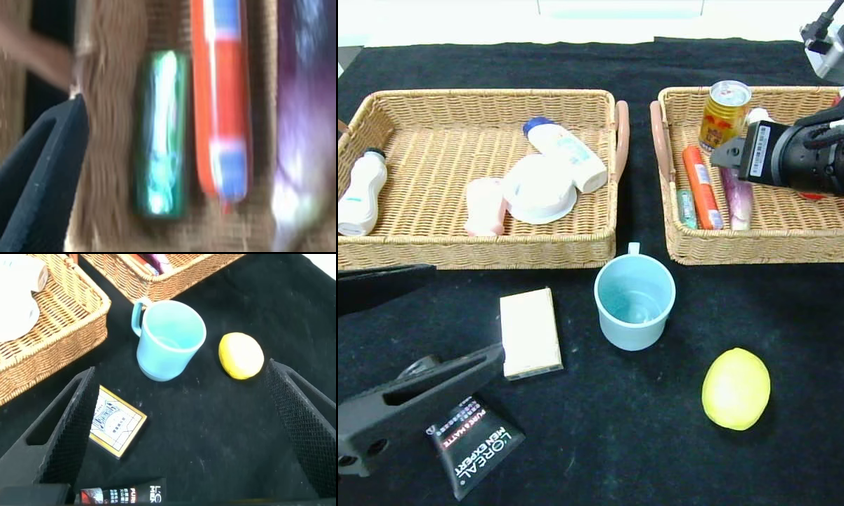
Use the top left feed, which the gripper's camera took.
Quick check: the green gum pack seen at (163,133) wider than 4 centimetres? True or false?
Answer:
False.
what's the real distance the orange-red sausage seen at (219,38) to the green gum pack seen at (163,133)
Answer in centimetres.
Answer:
5.5
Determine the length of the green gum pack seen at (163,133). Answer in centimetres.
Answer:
8.7
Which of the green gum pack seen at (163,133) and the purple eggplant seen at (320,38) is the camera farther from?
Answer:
green gum pack
